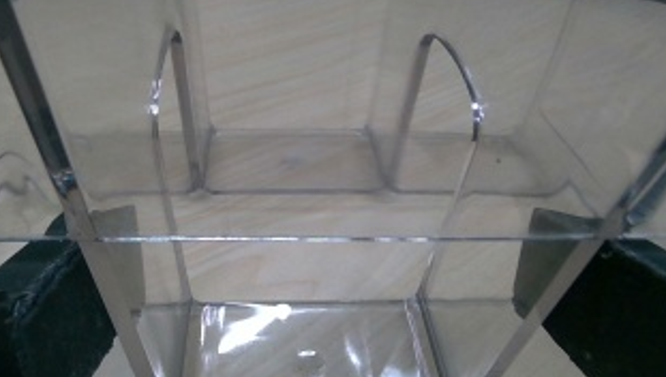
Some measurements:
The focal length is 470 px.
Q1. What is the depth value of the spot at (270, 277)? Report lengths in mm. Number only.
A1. 168

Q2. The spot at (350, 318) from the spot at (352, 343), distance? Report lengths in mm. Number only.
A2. 11

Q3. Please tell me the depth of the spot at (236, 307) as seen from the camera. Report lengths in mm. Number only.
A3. 157

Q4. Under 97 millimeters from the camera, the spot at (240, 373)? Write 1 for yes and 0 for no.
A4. 0

